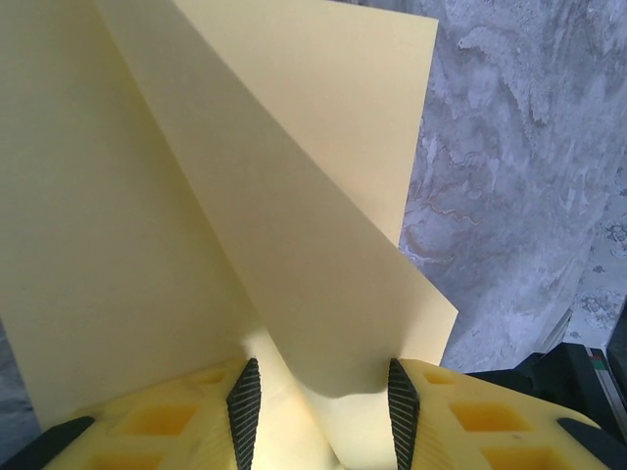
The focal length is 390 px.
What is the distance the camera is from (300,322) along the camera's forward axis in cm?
9.5

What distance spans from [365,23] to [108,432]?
0.093 meters

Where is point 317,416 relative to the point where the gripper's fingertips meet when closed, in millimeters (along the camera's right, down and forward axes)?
(-1, 20, 24)

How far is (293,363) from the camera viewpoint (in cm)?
10.0

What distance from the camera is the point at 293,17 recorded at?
73mm

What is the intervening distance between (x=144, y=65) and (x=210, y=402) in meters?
0.056

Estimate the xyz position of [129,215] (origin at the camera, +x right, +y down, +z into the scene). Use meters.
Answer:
(-0.031, -0.003, 0.062)

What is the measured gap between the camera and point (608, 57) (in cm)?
26.5

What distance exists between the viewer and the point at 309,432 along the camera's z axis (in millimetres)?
121

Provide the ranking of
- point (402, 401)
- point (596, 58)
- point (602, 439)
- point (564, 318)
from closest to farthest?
point (602, 439) < point (402, 401) < point (596, 58) < point (564, 318)

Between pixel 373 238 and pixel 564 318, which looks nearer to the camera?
pixel 373 238

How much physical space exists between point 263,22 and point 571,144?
0.884ft

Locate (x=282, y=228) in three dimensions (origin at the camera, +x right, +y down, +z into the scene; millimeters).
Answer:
(-8, -1, 82)

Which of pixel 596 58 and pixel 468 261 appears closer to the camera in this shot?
pixel 468 261

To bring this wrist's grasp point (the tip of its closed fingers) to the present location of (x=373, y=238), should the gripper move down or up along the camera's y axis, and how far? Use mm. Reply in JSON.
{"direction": "up", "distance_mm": 34}

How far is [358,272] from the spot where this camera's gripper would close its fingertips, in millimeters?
28

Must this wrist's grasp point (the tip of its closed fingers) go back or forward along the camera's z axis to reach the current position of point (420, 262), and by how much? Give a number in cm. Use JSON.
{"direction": "forward", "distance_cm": 5.4}

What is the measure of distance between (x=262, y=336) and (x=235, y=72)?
0.194 feet

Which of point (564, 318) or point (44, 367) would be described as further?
point (564, 318)

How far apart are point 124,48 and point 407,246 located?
104 mm

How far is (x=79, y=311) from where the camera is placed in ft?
0.201

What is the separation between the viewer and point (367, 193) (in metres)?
0.107

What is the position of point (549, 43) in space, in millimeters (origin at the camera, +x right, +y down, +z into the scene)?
(106, -89, 175)

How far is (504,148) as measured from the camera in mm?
173

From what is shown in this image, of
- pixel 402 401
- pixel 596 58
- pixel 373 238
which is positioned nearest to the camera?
pixel 402 401

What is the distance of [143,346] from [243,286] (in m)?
0.023

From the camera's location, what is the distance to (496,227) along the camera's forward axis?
0.656 feet
